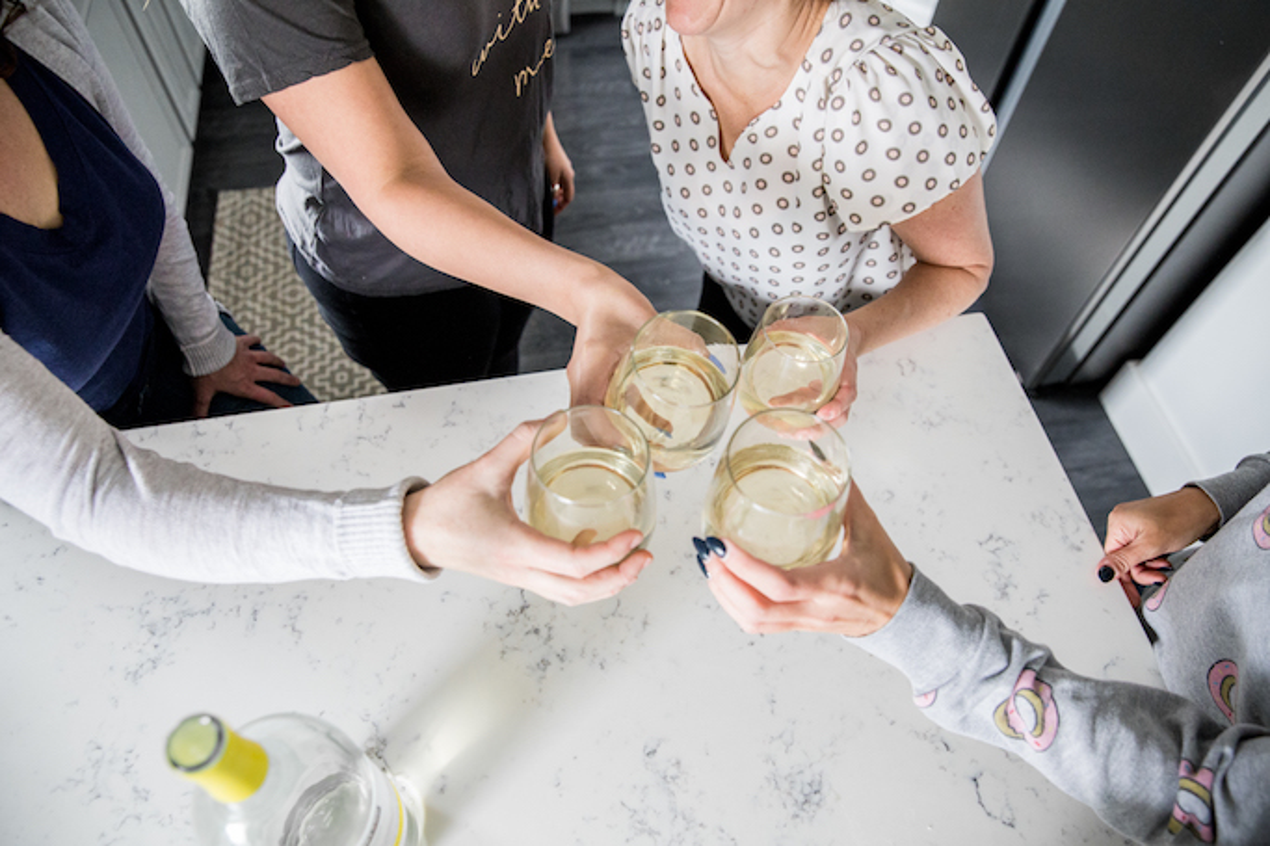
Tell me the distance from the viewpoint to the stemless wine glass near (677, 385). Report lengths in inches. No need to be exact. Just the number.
24
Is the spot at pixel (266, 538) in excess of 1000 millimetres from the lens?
No
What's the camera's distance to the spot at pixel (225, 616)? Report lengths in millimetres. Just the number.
637
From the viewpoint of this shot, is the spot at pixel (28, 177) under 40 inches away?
Yes
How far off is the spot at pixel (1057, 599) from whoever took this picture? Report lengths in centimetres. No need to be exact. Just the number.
65
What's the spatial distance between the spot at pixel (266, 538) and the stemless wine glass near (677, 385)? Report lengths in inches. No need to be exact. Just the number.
11
